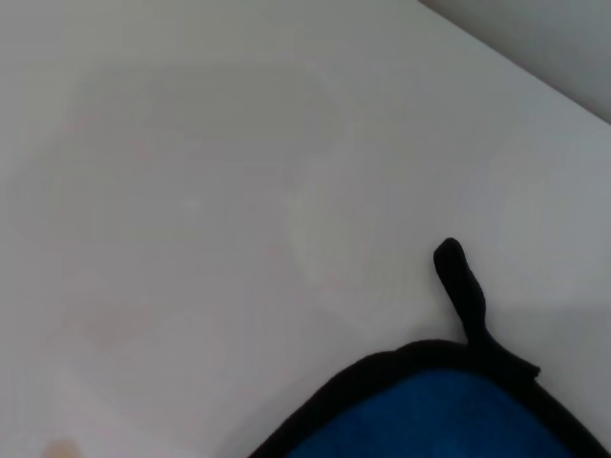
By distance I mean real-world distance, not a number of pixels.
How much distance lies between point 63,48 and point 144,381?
157mm

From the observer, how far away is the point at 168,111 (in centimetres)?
26.3

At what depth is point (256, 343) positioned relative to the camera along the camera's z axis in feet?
0.749

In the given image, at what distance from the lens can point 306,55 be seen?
0.281 m

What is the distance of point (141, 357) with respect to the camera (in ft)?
0.727

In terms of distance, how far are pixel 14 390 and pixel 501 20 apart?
0.286 metres

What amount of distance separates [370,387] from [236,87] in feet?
0.490

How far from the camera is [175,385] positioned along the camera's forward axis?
0.718 feet

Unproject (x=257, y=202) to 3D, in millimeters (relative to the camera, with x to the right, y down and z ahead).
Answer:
(-24, -12, 249)

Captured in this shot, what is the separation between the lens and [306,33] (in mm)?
285

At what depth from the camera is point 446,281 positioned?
0.246 meters

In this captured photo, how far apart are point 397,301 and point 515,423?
0.206 feet

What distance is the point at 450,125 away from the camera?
10.87 inches

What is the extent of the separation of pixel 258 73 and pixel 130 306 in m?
0.124

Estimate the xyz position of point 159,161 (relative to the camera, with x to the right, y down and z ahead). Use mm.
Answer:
(-66, -30, 253)

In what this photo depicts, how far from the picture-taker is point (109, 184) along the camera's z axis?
9.72 inches

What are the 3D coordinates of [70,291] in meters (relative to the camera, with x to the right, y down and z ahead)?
(-0.095, 0.024, 0.228)

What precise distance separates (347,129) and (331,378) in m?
0.113
